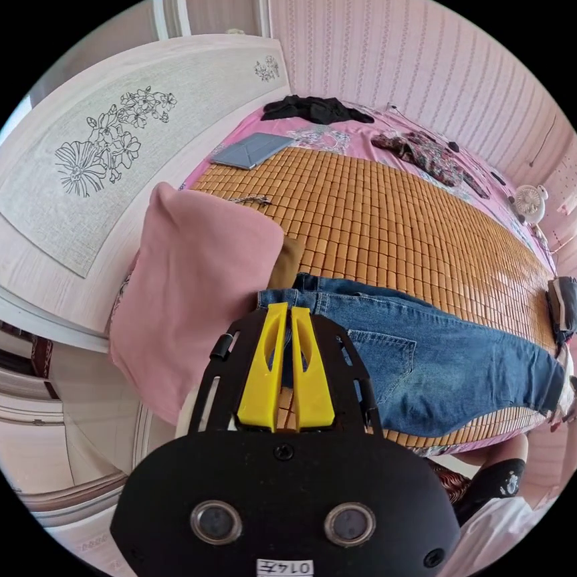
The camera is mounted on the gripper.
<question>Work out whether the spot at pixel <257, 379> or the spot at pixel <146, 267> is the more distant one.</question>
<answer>the spot at pixel <146, 267></answer>
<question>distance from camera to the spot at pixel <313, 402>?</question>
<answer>roughly 6.2 cm</answer>
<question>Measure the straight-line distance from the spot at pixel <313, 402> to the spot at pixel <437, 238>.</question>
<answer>roughly 54.9 cm</answer>
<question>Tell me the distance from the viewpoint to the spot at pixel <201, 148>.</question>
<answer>roughly 51.3 cm</answer>
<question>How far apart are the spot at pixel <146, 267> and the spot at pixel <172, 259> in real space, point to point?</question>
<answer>roughly 5.7 cm</answer>
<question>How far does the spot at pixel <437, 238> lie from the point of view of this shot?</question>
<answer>roughly 40.3 cm</answer>
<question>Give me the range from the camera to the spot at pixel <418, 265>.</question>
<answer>roughly 37.1 cm</answer>
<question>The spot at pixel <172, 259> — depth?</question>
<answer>roughly 21.8 cm</answer>
